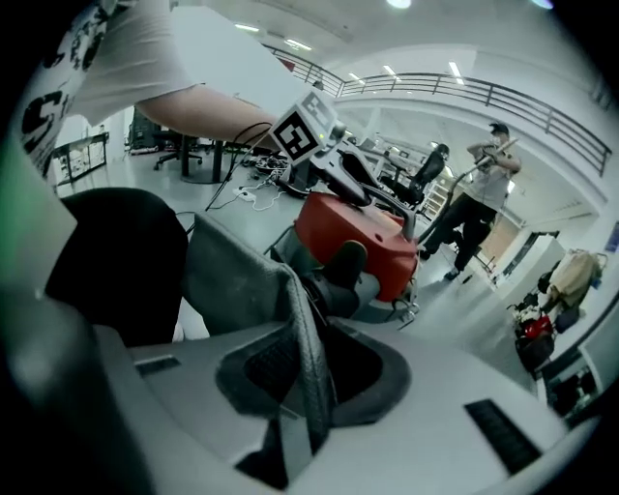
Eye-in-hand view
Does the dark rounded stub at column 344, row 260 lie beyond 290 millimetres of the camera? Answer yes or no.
no

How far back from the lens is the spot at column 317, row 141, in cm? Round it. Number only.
16

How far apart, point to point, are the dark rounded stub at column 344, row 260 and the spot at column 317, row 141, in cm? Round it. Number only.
15

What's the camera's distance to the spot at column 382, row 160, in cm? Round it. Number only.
155

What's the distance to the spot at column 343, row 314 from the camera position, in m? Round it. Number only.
0.14

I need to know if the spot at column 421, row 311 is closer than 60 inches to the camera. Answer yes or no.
yes

